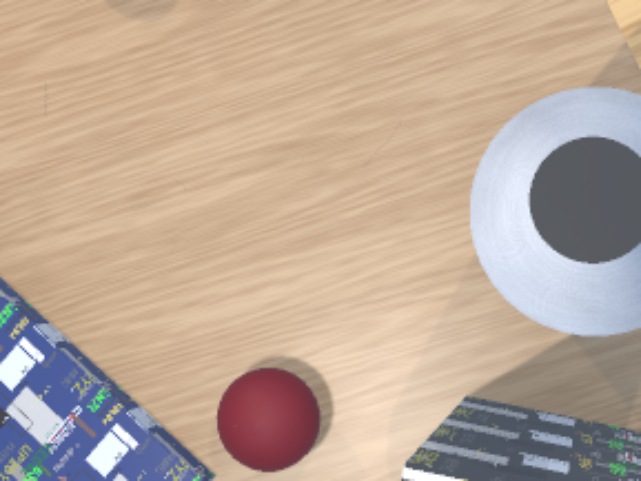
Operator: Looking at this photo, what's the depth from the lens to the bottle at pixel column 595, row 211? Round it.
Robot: Roughly 15 inches.
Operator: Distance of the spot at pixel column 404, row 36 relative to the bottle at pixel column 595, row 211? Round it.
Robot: approx 13 inches
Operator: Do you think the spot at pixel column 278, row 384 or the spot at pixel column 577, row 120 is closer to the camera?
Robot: It's the spot at pixel column 577, row 120.
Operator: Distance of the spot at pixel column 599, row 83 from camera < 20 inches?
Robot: no
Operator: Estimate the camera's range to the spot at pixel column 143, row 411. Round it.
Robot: Around 28 inches.
